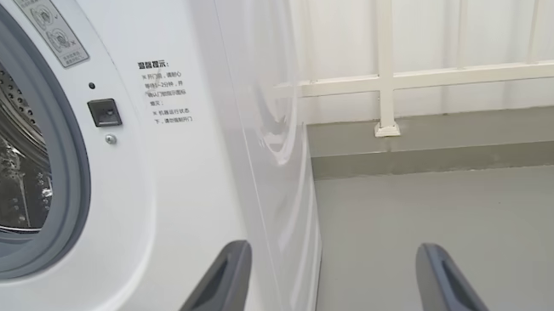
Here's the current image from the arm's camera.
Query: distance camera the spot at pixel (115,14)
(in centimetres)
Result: Around 28.4 cm
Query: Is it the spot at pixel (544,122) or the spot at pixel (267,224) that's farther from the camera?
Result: The spot at pixel (544,122)
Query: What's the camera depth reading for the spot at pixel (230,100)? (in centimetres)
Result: Around 33.2 cm
